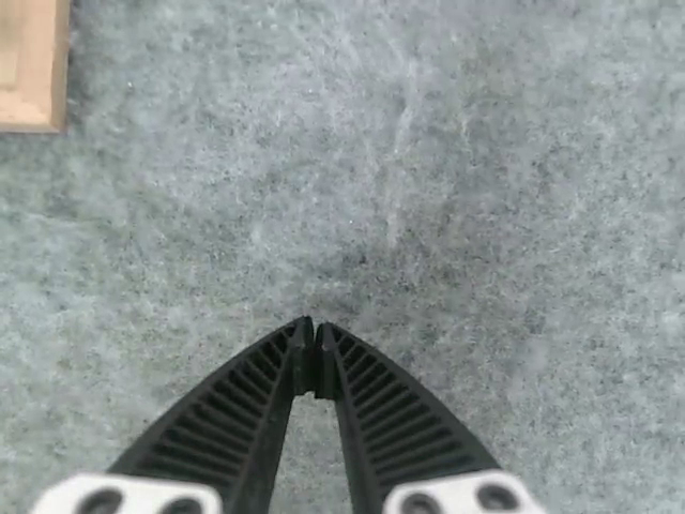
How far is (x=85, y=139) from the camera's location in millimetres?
149

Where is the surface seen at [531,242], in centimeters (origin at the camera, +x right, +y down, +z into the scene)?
(6.3, -0.5, 17.1)

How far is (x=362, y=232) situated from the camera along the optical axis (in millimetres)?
160

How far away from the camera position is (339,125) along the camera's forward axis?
162 millimetres

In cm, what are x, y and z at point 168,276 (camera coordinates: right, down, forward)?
(-5.7, 0.6, 15.0)

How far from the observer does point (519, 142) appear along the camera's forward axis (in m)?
0.172

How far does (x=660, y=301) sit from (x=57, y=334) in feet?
0.670

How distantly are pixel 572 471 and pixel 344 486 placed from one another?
0.261ft

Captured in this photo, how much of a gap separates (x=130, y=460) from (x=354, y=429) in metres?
0.039

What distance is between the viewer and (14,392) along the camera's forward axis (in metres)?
0.141

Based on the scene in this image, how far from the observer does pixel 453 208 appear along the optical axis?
166 millimetres

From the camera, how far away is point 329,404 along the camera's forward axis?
0.510 feet

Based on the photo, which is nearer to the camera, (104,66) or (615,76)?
(104,66)

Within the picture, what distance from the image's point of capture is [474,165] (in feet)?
0.553

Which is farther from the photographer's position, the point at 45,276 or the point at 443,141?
the point at 443,141

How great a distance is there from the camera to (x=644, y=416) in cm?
17.3

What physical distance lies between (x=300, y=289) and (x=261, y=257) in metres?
0.016

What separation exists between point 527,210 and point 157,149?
126mm

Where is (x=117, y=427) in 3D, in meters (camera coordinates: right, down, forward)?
(-0.071, 0.051, 0.146)

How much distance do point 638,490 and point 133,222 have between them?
0.195 meters

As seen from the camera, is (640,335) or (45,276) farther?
(640,335)
